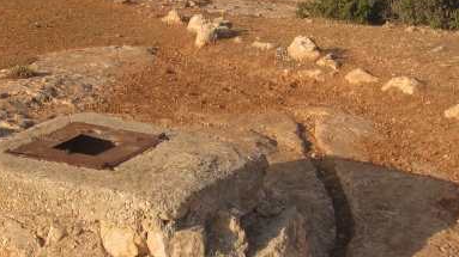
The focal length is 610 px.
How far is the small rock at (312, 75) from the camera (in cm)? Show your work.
Edge pixels: (298, 71), (325, 79)
True span ≈ 35.7 cm
Apparent span = √((325 − 298)² + (79 − 71)²) = 28 px
Depth = focal length × true span / apparent span = 610 × 35.7 / 28 = 777.8 cm
